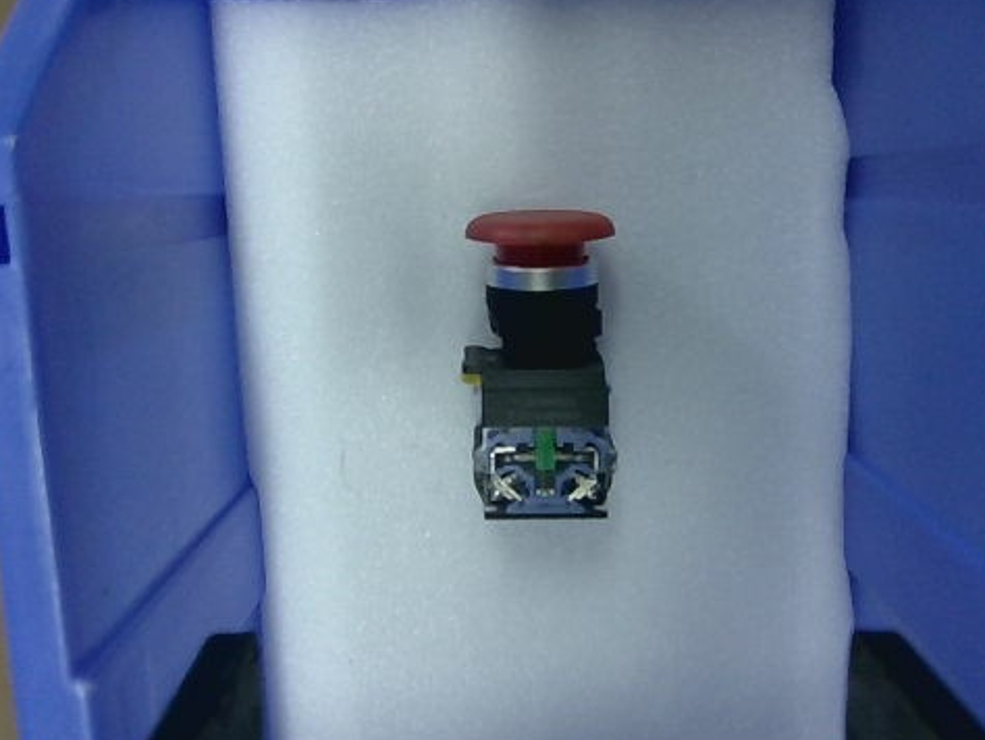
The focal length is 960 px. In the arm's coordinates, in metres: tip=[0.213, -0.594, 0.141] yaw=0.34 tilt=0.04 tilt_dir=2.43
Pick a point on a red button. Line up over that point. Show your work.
Red button: pixel (539, 408)
Going straight down, the gripper lands at: (545, 501)
Error right in the picture ≈ -0.001 m
Error up in the picture ≈ 0.025 m
Picture right, in the arm's axes = (cos(yaw), sin(yaw)) = (cos(0.34), sin(0.34)) = (0.943, 0.333)
Picture up, in the arm's axes = (-sin(yaw), cos(yaw)) = (-0.333, 0.943)
Move = error right * picture right + error up * picture up = -0.001 * (0.943, 0.333) + 0.025 * (-0.333, 0.943) = (-0.009, 0.023) m
Goal = tip + move = (0.213, -0.594) + (-0.009, 0.023) = (0.204, -0.571) m
Length of the move = sqrt((-0.009)^2 + 0.023^2) = 0.025 m
Already lined up (within 0.02 m)? 0.025 >= 0.02, so no
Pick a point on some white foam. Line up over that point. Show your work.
White foam: pixel (335, 217)
Going straight down, the gripper lands at: (545, 501)
Error right in the picture ≈ -0.056 m
Error up in the picture ≈ 0.075 m
Picture right, in the arm's axes = (cos(yaw), sin(yaw)) = (cos(0.34), sin(0.34)) = (0.943, 0.333)
Picture up, in the arm's axes = (-sin(yaw), cos(yaw)) = (-0.333, 0.943)
Move = error right * picture right + error up * picture up = -0.056 * (0.943, 0.333) + 0.075 * (-0.333, 0.943) = (-0.078, 0.052) m
Goal = tip + move = (0.213, -0.594) + (-0.078, 0.052) = (0.135, -0.542) m
Length of the move = sqrt((-0.078)^2 + 0.052^2) = 0.094 m
Already lined up (within 0.02 m)? 0.094 >= 0.02, so no
